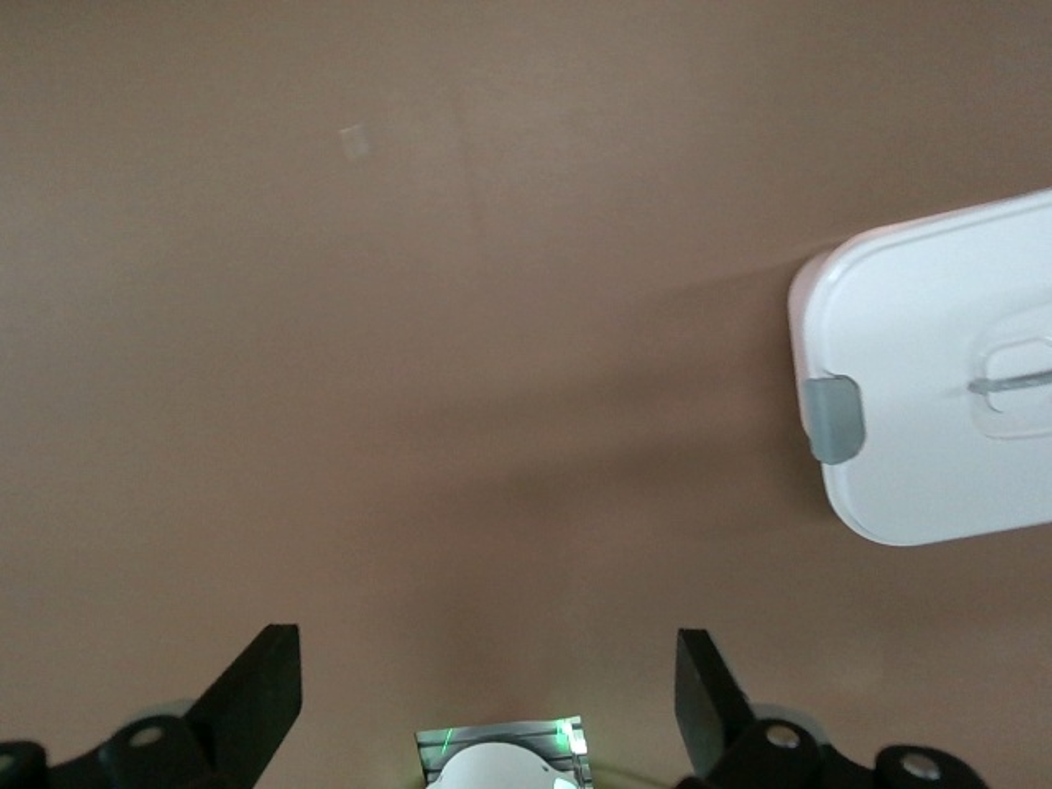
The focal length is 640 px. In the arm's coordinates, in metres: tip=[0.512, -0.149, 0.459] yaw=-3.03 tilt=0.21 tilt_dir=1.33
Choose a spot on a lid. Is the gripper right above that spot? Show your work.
Lid: at (922, 321)
Where the gripper would land: (555, 330)
Error right in the image: about 0.262 m
Error up in the image: about 0.030 m
Image right, in the arm's axes = (cos(yaw), sin(yaw)) = (cos(-3.03), sin(-3.03)) = (-0.994, -0.111)
Image up, in the arm's axes = (-sin(yaw), cos(yaw)) = (0.111, -0.994)
Move = error right * image right + error up * image up = 0.262 * (-0.994, -0.111) + 0.030 * (0.111, -0.994) = (-0.257, -0.059) m
New position = tip + move = (0.512, -0.149) + (-0.257, -0.059) = (0.255, -0.208) m
Distance to move = sqrt((-0.257)^2 + (-0.059)^2) = 0.264 m
Lined up (within 0.02 m)? 0.264 >= 0.02, so no
